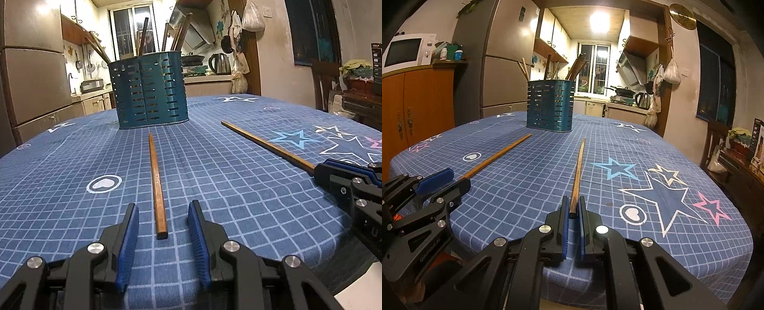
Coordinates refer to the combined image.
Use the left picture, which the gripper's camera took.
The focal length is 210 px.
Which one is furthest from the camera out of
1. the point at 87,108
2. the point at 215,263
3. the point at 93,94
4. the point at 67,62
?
the point at 67,62

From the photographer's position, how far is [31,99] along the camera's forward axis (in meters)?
0.699

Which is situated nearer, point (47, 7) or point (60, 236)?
point (60, 236)

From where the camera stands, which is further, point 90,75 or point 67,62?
point 90,75

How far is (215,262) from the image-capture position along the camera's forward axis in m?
0.075

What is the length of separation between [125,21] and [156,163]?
3.748m

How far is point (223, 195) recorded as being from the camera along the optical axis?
0.152m

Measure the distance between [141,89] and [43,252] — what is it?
1.083 ft

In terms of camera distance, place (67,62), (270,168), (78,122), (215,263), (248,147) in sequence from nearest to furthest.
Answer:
1. (215,263)
2. (270,168)
3. (248,147)
4. (78,122)
5. (67,62)

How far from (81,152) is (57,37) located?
111.6 cm

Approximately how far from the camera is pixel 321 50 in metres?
1.515

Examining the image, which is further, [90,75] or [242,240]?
[90,75]

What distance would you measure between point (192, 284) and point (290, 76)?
5.649 ft

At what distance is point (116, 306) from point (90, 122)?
1.840 ft

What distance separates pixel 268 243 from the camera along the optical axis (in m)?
0.101

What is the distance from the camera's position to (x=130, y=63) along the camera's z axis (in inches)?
13.76

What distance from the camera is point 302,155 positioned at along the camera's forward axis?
204mm

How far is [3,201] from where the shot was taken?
0.509 ft

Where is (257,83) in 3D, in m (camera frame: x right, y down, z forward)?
(0.506, -0.528, 1.418)

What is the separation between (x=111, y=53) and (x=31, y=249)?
3.644m

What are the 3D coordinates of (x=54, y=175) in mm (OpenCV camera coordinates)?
(-170, 25, 215)

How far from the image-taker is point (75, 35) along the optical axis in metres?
2.113

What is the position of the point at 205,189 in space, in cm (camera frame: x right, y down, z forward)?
(1.2, 2.7, 16.3)
